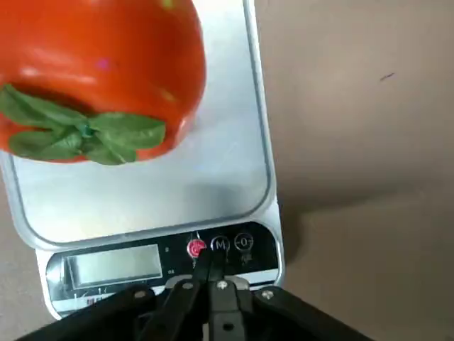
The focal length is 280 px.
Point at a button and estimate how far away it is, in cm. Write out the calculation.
Location: (243, 241)
Edges: (234, 242), (253, 242)
Size in the image = 253 − 234 = 19 px
Real size ≈ 1.2 cm
Depth = focal length × real size / size in the image = 280 × 1.2 / 19 = 17.7 cm
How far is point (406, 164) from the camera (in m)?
0.193
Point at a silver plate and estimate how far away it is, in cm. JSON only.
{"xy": [215, 181], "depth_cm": 15.6}
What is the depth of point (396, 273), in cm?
19.7
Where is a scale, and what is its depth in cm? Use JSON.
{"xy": [108, 229], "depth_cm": 15.2}
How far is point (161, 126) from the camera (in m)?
0.091
